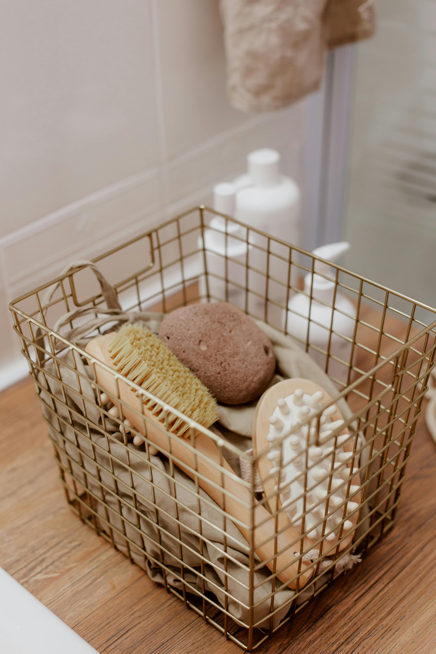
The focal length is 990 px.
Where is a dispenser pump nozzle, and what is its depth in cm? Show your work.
Pixel: (324, 269)
Opposite edges: (316, 293), (340, 241)
Span in the image = sqrt((340 - 316)^2 + (293 - 241)^2) = 57 px
True span ≈ 5.3 cm
Depth = focal length * true span / span in the image = 990 * 5.3 / 57 = 92.1 cm
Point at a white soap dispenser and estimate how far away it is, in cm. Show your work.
Pixel: (324, 315)
Opposite edges: (319, 247), (340, 387)
Span in the image = sqrt((340 - 319)^2 + (387 - 247)^2) = 142 px
True span ≈ 12.9 cm
Depth = focal length * true span / span in the image = 990 * 12.9 / 142 = 89.9 cm
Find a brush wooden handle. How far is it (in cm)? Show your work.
Pixel: (209, 475)
Opposite edges: (85, 349), (309, 579)
Span in the image = sqrt((309 - 85)^2 + (579 - 349)^2) = 321 px
True span ≈ 22.9 cm
Depth = focal length * true span / span in the image = 990 * 22.9 / 321 = 70.6 cm
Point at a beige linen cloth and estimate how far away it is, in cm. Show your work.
Pixel: (159, 471)
Opposite edges: (44, 298), (268, 622)
Span in the image = sqrt((268 - 44)^2 + (622 - 298)^2) = 394 px
True span ≈ 29.5 cm
Depth = focal length * true span / span in the image = 990 * 29.5 / 394 = 74.1 cm
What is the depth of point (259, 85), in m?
0.944
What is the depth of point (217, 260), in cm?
93.1
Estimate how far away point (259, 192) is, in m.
0.970
